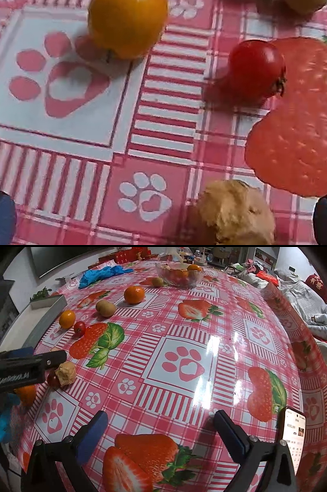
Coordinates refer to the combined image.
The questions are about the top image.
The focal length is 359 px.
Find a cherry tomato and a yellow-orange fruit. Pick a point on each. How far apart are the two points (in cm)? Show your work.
Cherry tomato: at (255, 68), depth ≈ 13.2 cm
Yellow-orange fruit: at (129, 14), depth ≈ 13.5 cm
Difference across the image ≈ 5.2 cm
Depth difference = 13.5 - 13.2 = 0.3 cm
Straight-line distance = sqrt(difference across the image^2 + depth difference^2) = sqrt(5.2^2 + 0.3^2) = 5.2 cm
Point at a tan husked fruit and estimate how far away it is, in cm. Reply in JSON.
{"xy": [231, 234], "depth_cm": 10.3}
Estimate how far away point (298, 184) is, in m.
0.128
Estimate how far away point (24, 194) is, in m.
0.130
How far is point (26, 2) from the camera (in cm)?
17.7
